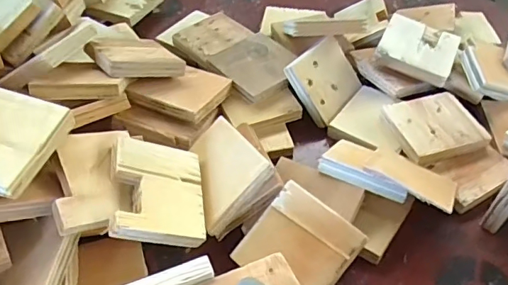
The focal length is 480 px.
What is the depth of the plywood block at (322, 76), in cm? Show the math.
Edge pixels: (305, 51), (342, 108)
Actual span ≈ 8.3 cm
Apparent span = √((342 − 305)² + (108 − 51)²) = 68 px
Distance from the camera = focal length × actual span / apparent span = 480 × 8.3 / 68 = 58.6 cm
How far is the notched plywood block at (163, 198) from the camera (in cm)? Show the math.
Edge pixels: (156, 144), (156, 243)
Actual span ≈ 8.9 cm
Apparent span = 243 − 144 = 99 px
Distance from the camera = focal length × actual span / apparent span = 480 × 8.9 / 99 = 43.2 cm
